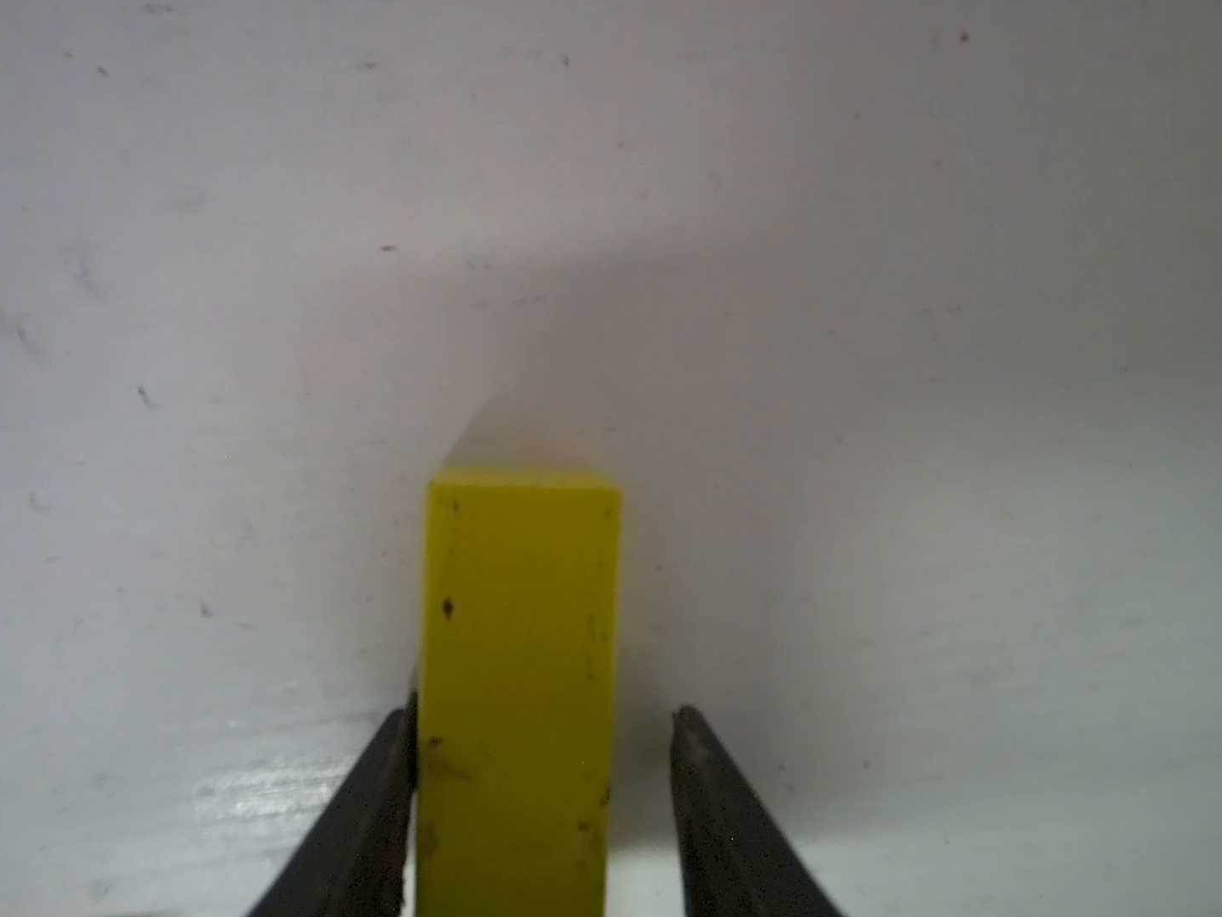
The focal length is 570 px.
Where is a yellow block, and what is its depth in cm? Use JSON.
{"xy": [516, 675], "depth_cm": 7.1}
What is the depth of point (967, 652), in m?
0.10
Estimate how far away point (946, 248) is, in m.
0.09
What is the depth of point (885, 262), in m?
0.09
